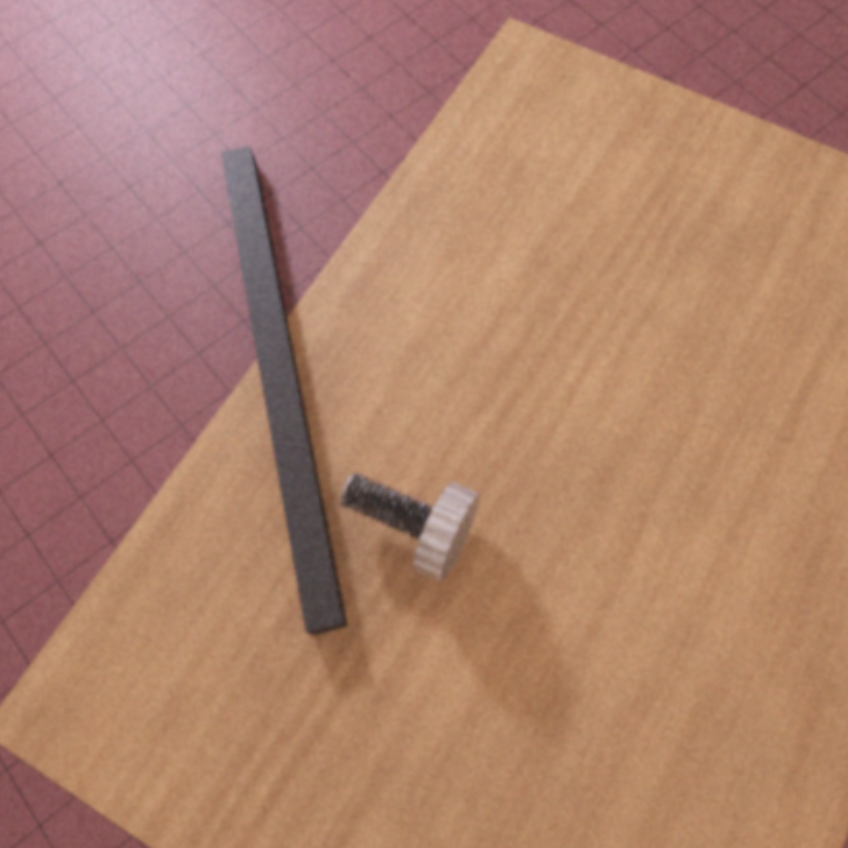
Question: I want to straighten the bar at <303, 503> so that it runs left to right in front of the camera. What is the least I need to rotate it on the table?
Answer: 77°

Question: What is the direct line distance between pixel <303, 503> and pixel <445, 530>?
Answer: 0.069 meters

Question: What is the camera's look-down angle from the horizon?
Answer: 67°

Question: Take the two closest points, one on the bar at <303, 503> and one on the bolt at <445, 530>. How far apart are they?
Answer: 0.010 meters

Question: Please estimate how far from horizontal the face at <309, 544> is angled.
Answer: 0°

